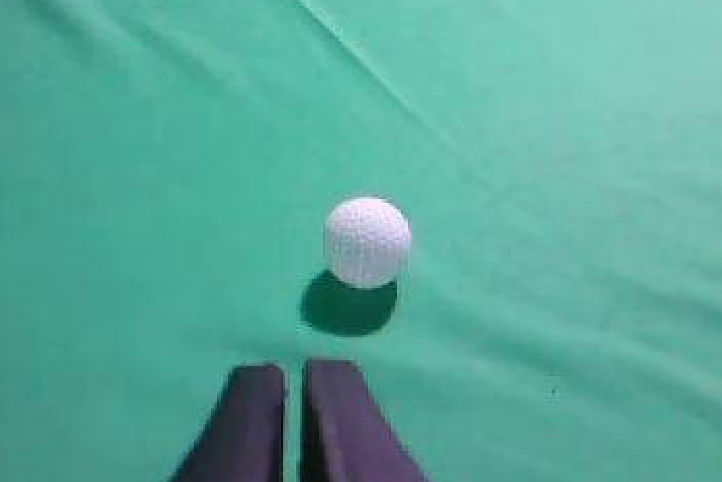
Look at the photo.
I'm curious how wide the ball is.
3.5 cm.

